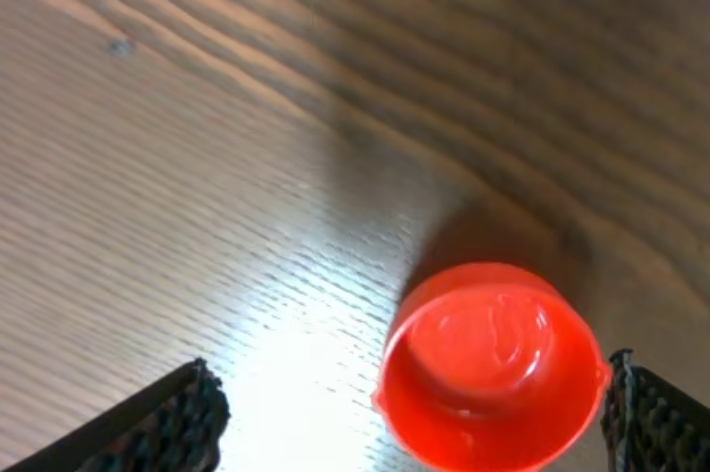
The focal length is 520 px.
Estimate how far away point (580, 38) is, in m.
0.165
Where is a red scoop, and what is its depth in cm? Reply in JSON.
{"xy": [495, 372], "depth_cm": 17.6}
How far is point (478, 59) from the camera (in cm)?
16.6
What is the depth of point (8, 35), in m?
0.165
